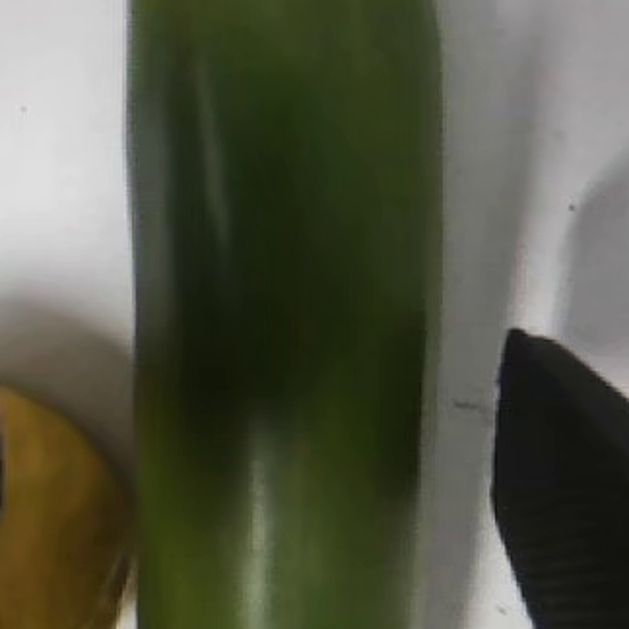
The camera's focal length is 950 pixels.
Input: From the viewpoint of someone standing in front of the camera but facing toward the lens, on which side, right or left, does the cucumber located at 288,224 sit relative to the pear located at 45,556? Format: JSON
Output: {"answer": "left"}
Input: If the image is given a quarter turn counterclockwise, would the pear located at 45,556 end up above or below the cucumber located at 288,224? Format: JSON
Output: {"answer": "below"}
